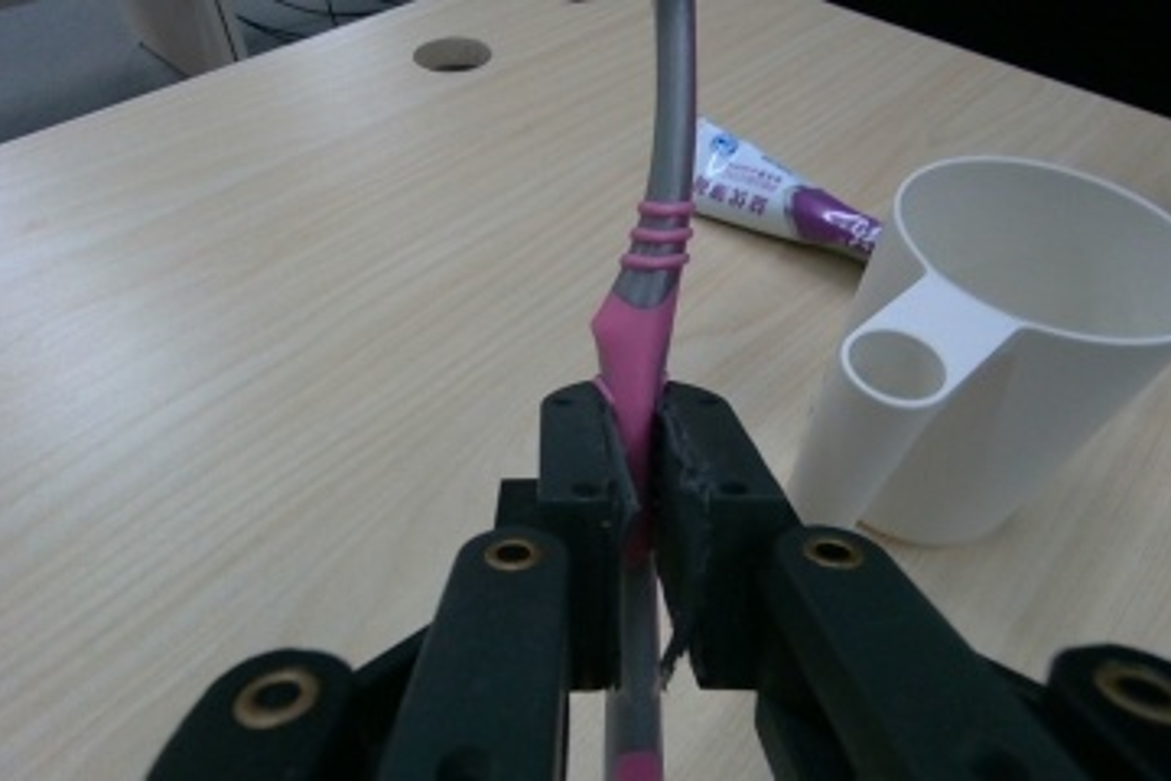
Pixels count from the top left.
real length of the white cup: 11.3 cm
